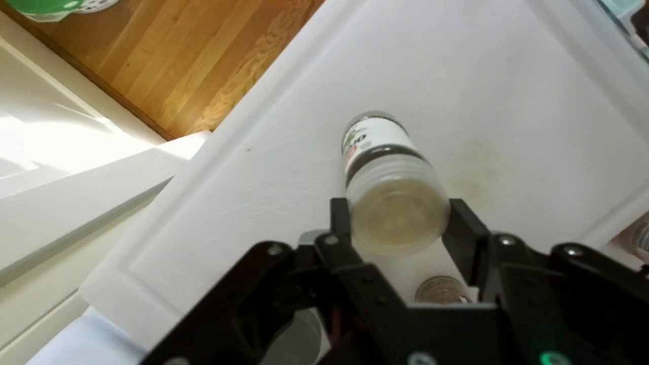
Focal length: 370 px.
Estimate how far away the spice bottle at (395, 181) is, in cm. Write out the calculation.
Actual size ≈ 4.1 cm
Edges: (347, 188), (436, 176)
Apparent size = √((436 − 347)² + (188 − 176)²) = 90 px
Depth = focal length × actual size ÷ apparent size = 370 × 4.1 ÷ 90 = 16.9 cm
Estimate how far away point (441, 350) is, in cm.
7.6
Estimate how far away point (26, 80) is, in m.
1.014
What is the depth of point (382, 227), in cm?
16.6
